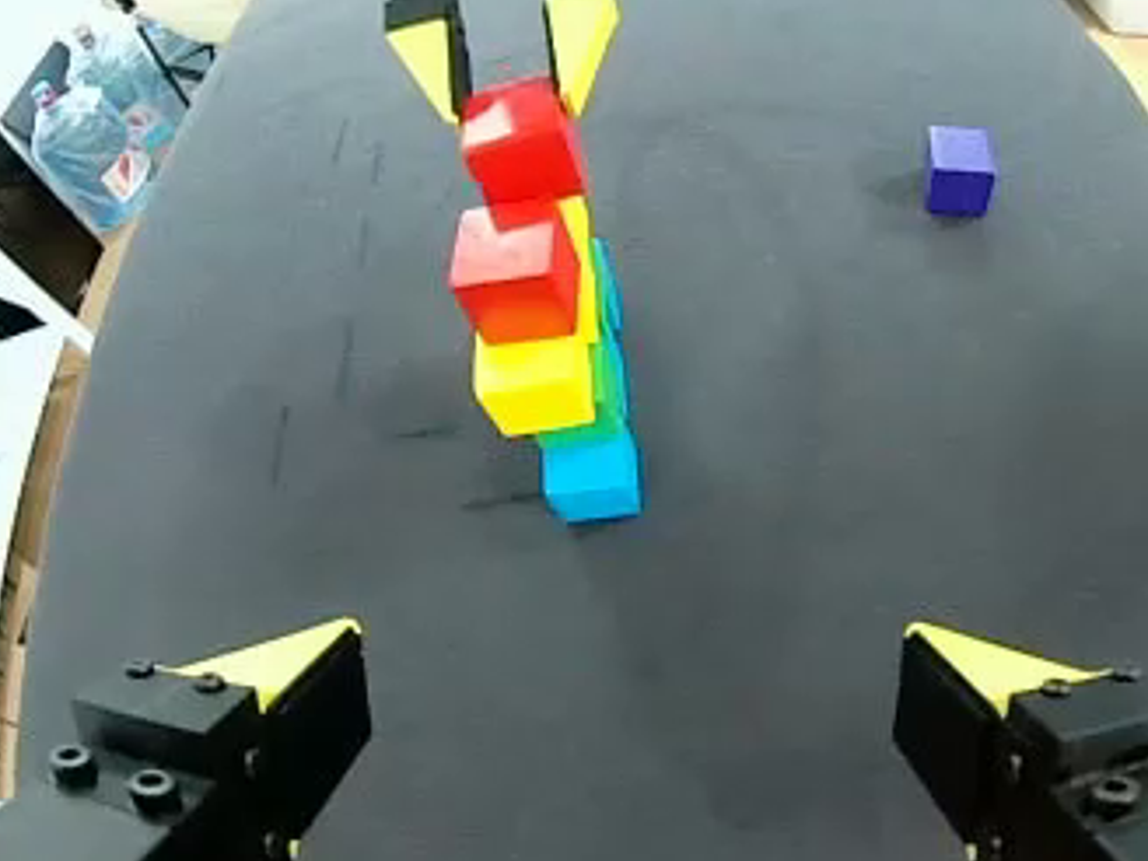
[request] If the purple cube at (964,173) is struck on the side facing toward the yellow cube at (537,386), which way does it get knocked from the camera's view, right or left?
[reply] right
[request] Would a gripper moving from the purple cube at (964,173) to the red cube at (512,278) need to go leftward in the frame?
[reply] yes
